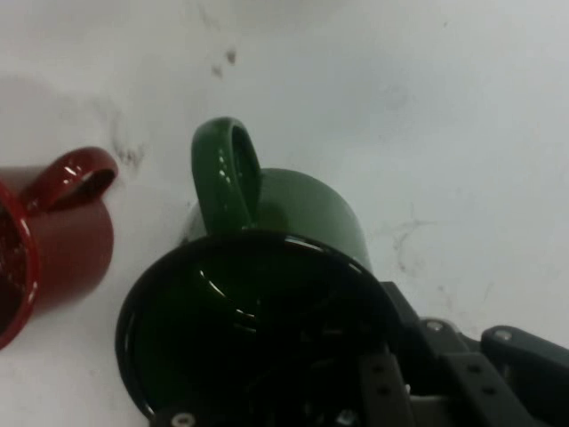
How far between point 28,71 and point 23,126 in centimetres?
3.5

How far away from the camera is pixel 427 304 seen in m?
0.318

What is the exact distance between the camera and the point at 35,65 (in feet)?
1.121

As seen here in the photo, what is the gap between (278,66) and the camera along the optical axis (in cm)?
31.6

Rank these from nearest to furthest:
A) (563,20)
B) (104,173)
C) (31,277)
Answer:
1. (31,277)
2. (563,20)
3. (104,173)

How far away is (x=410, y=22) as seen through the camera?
0.993 feet

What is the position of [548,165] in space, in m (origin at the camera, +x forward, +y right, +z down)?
(0.300, 0.146, -0.027)

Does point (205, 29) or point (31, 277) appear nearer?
point (31, 277)

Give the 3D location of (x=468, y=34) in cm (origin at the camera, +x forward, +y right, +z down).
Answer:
(30.0, 10.1, -9.9)

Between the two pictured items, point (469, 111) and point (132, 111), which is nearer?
point (469, 111)

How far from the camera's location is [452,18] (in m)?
0.300

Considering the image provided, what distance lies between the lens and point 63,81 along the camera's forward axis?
340mm

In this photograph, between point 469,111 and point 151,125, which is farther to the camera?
point 151,125

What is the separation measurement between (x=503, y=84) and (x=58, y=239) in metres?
0.255

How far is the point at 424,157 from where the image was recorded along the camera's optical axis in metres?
0.309

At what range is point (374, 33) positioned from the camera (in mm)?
306

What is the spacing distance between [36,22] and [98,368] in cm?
22.5

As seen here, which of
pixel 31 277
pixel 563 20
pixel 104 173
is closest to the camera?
pixel 31 277

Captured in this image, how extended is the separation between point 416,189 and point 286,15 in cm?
12.6

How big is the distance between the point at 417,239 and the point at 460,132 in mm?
65

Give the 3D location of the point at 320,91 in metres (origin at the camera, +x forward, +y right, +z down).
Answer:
(0.314, 0.021, -0.071)

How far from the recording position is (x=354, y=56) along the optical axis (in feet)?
1.014

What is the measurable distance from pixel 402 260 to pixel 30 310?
0.661 ft
